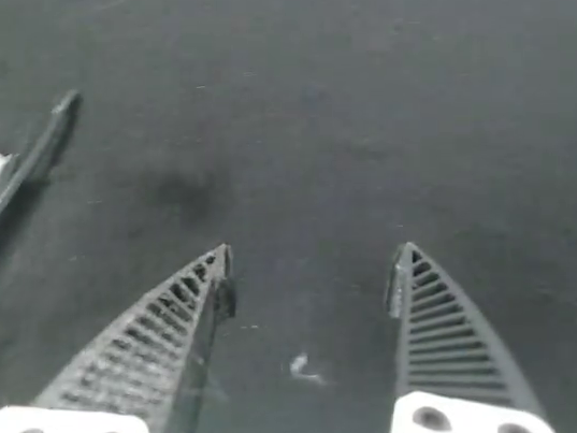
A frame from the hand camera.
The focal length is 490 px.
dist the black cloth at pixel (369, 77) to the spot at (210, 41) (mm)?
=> Approx. 91 mm.
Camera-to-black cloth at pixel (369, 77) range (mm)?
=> Approx. 257 mm.
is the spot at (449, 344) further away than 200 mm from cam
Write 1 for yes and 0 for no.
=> 0
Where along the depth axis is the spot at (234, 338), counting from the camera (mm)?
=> Approx. 196 mm.
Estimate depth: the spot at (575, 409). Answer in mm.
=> Approx. 185 mm.
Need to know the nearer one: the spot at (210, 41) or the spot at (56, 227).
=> The spot at (56, 227).
